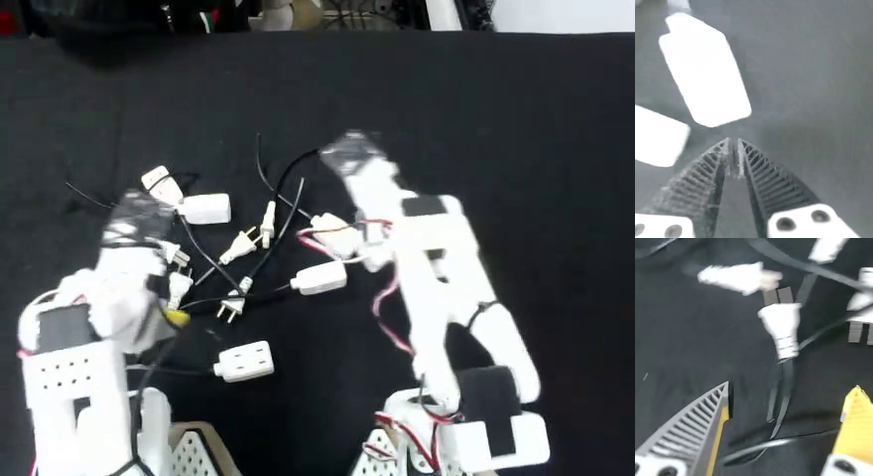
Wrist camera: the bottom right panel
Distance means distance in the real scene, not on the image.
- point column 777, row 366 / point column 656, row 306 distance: 5 inches
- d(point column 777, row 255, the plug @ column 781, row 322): 2 inches
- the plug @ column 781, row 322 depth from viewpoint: 7 inches
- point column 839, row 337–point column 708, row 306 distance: 4 inches
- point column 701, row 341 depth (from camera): 8 inches
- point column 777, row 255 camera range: 7 inches
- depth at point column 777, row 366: 7 inches
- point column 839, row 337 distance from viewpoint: 7 inches
